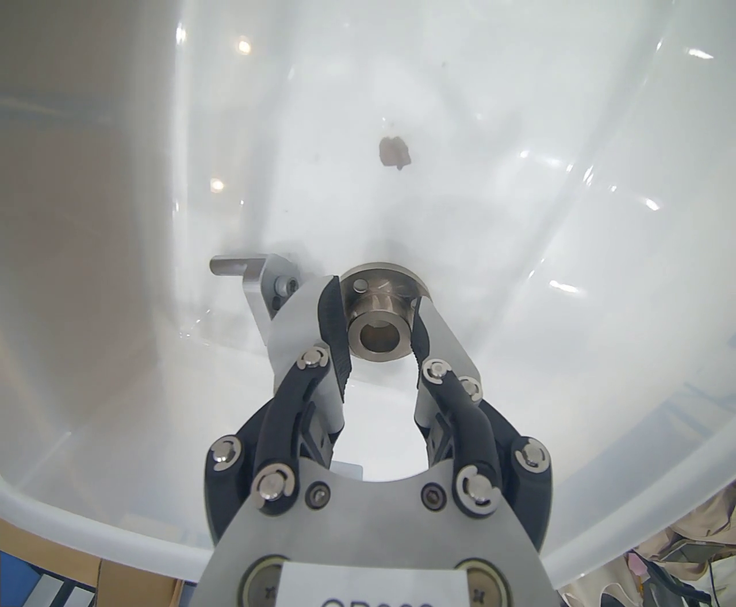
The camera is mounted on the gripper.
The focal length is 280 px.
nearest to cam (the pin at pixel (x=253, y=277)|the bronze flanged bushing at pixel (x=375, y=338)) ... the pin
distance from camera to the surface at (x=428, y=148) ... 4 inches
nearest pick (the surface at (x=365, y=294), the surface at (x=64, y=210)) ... the surface at (x=64, y=210)
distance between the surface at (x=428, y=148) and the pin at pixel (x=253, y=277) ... 3 inches
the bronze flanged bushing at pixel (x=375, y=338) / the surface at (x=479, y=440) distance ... 3 inches
